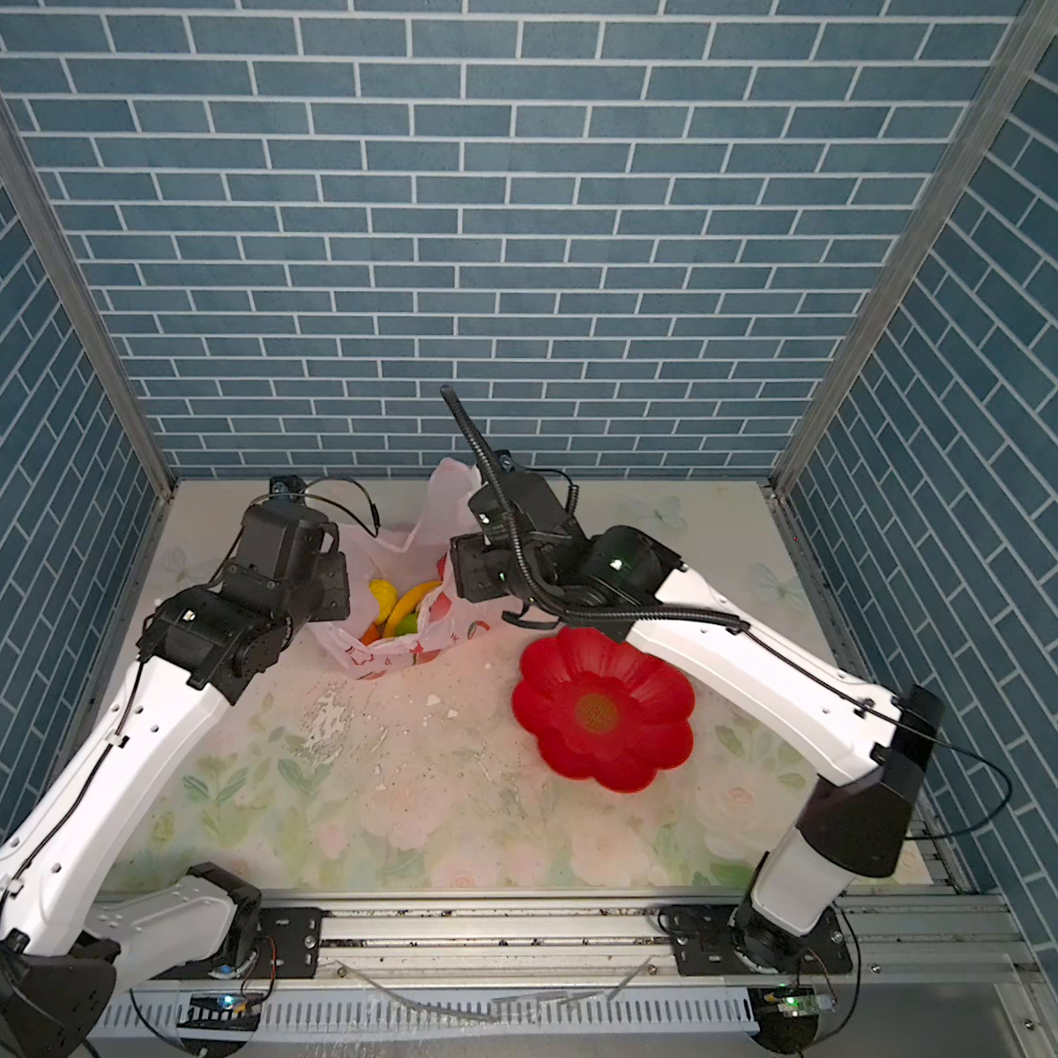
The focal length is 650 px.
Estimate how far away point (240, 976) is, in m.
0.72
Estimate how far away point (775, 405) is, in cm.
114.1
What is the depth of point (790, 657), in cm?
46.4
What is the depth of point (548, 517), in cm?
53.5
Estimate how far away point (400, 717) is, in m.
0.94
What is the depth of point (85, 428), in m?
1.02
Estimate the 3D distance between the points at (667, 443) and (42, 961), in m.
1.13
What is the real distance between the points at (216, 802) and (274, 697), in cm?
15.8
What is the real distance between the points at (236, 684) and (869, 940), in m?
0.81
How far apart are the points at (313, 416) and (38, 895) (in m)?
0.89
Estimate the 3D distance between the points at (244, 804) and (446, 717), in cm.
29.3
